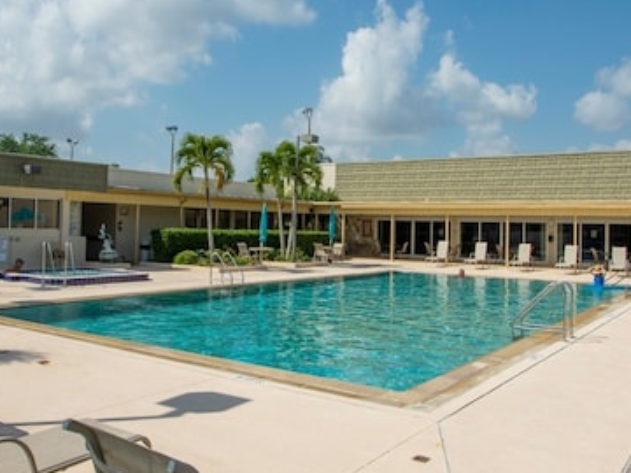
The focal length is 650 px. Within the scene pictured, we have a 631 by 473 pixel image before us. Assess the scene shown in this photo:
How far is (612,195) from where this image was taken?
2796 centimetres

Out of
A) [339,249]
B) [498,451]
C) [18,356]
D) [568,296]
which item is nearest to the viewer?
[498,451]

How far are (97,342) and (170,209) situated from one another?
1966cm

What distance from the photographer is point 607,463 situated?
496 cm

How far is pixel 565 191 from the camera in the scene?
95.9ft

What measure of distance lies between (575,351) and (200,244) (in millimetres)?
18411

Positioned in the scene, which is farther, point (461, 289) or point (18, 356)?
point (461, 289)

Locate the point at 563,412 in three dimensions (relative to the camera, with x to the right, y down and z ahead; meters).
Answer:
(2.32, 1.64, 6.27)

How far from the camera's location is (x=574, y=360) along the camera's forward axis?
8.82 meters

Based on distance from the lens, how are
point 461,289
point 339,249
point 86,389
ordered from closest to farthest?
point 86,389 < point 461,289 < point 339,249

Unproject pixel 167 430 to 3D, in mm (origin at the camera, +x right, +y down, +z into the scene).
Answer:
(-1225, 1590, 5415)

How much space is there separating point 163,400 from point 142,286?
11.4 m

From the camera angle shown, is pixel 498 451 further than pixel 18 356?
No

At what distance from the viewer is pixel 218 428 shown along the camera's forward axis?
551 cm

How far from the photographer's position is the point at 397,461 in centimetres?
484

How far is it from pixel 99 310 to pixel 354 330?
5.45 metres

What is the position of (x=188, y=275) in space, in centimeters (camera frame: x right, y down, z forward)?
(-405, 124, 2062)

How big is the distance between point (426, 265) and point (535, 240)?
5.83m

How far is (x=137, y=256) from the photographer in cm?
2647

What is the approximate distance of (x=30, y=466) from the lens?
133 inches

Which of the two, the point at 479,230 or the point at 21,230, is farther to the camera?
the point at 479,230

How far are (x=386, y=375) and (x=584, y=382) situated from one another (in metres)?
2.59

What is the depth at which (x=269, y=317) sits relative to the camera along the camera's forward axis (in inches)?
548
